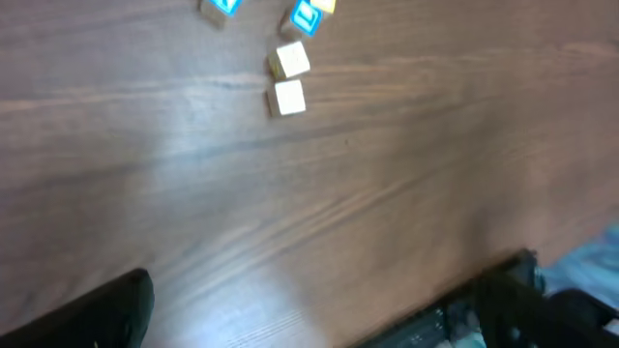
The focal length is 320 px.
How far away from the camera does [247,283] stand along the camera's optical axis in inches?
13.93

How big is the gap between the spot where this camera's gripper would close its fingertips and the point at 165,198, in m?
0.258

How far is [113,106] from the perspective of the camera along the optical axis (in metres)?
0.284

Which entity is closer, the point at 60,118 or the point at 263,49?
the point at 60,118

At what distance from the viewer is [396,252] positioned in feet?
1.475

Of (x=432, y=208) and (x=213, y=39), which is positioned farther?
(x=432, y=208)

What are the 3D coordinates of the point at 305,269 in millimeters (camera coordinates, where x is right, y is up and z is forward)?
(-7, -116, 386)

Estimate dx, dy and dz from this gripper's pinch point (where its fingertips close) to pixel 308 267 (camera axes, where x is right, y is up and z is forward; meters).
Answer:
(-0.003, -0.081, 0.292)

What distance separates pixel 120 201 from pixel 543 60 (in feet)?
2.341

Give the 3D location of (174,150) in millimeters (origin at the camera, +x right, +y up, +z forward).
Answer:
(-135, 24, 310)

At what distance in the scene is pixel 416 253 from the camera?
468 millimetres

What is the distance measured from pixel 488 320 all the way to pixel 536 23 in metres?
0.669

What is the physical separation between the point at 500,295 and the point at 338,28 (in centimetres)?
36.6

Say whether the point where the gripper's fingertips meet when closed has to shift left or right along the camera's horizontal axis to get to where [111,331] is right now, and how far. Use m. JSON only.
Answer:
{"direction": "left", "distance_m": 0.049}

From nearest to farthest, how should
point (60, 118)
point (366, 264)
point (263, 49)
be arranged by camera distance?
1. point (60, 118)
2. point (263, 49)
3. point (366, 264)

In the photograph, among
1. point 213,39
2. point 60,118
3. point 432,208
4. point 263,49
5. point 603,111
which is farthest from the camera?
point 603,111

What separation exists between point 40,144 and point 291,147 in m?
0.231

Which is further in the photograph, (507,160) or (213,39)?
(507,160)

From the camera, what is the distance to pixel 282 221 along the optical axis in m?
0.368

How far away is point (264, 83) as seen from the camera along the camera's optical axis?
1.134 feet

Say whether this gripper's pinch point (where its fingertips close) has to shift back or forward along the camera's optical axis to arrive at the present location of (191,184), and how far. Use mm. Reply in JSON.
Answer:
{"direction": "forward", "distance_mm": 224}

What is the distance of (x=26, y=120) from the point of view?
0.258m

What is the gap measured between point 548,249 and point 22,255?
82.3cm

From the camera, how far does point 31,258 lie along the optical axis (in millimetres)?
266

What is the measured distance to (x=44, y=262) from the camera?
0.270 m

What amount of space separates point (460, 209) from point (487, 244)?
0.327 ft

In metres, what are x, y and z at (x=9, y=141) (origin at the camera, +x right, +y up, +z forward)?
(-0.247, 0.027, 0.254)
